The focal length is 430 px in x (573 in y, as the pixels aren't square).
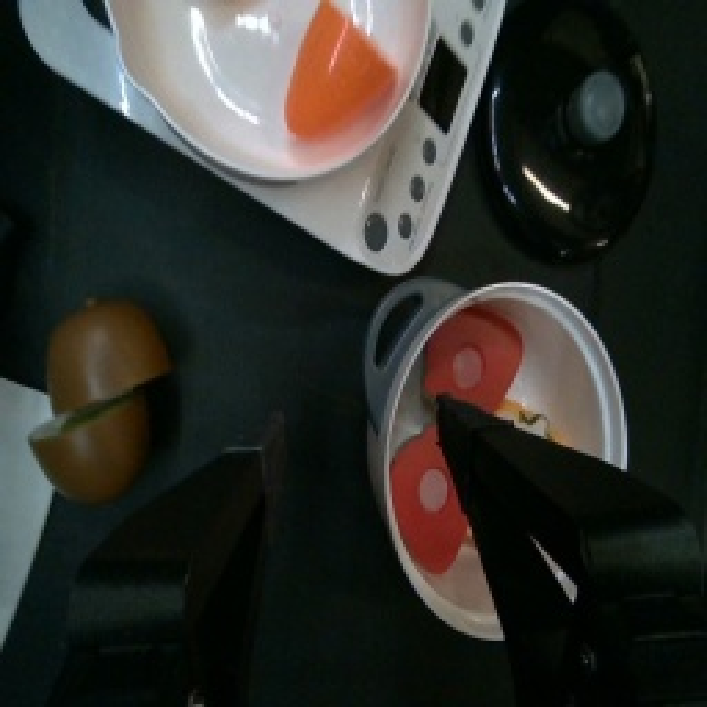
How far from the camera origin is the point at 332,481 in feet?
0.698

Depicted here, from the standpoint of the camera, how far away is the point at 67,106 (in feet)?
0.580

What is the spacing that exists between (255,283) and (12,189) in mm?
100

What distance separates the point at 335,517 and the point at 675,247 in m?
0.224

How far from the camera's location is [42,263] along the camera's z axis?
17.8 centimetres

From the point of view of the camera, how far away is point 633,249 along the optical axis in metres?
0.240

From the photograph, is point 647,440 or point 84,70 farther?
point 647,440

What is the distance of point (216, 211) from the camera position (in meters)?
0.192

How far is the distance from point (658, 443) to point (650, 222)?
0.098m

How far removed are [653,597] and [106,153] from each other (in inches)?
8.33

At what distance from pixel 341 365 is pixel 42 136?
0.473 feet

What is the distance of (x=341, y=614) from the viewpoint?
21.8 centimetres

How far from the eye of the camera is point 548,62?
202 mm

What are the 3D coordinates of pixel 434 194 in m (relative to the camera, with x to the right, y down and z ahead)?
(0.035, -0.053, 0.187)

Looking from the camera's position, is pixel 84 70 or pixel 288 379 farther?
pixel 288 379

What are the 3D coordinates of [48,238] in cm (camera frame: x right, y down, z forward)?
(-12.7, -3.7, 17.8)

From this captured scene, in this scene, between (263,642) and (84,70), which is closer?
(84,70)

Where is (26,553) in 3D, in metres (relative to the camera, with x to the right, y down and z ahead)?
(-0.141, 0.063, 0.184)

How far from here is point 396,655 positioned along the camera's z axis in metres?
0.226

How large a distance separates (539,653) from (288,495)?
0.133 meters

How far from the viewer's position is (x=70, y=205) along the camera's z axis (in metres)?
0.179
